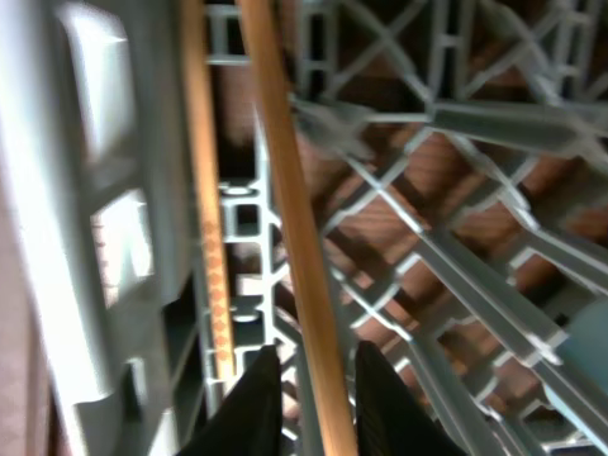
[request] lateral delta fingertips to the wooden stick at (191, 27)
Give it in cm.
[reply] Left: 4.1 cm
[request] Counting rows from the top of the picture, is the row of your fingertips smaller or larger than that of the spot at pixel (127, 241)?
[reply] Larger
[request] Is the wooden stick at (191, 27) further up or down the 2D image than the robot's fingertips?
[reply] Up
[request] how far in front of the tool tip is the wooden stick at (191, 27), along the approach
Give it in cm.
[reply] 7.5 cm
